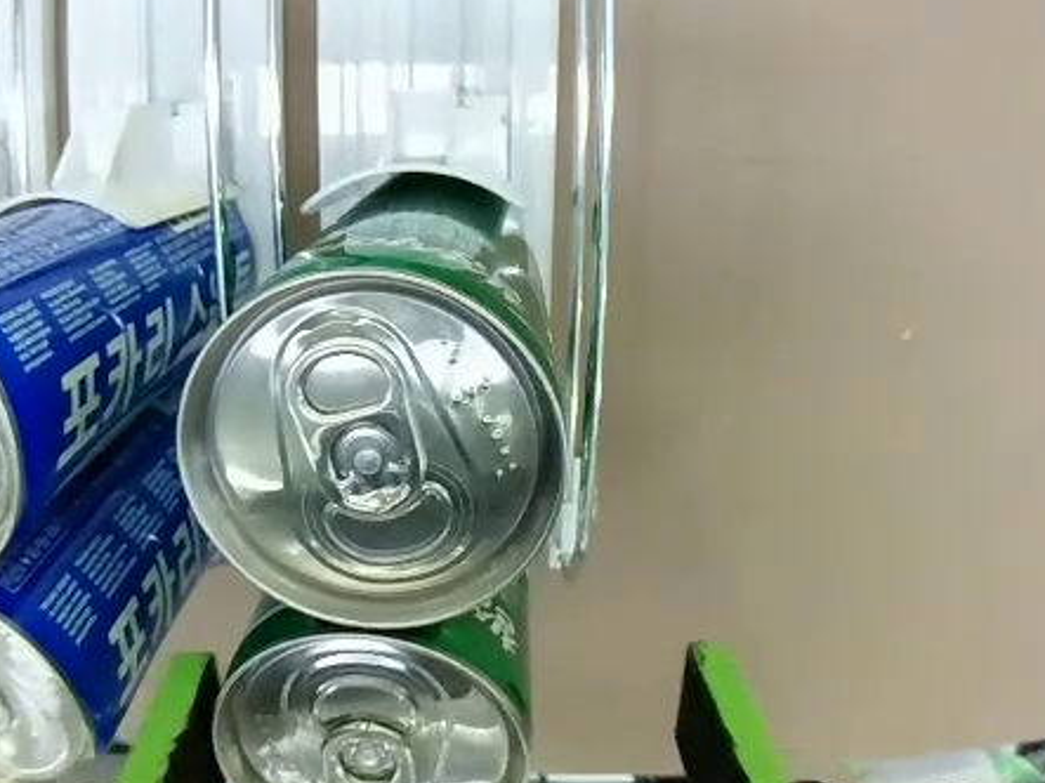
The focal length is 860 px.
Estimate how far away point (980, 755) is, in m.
0.477
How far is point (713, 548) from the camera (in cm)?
27.6
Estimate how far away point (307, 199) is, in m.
0.225
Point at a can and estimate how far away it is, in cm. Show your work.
Pixel: (373, 437)
Opposite edges: (277, 276), (524, 564)
Span in pixels = √((524 - 277)² + (564 - 276)²) = 379 px
True span ≈ 5.0 cm
Distance = focal length × true span / span in pixels = 860 × 5.0 / 379 = 11.3 cm
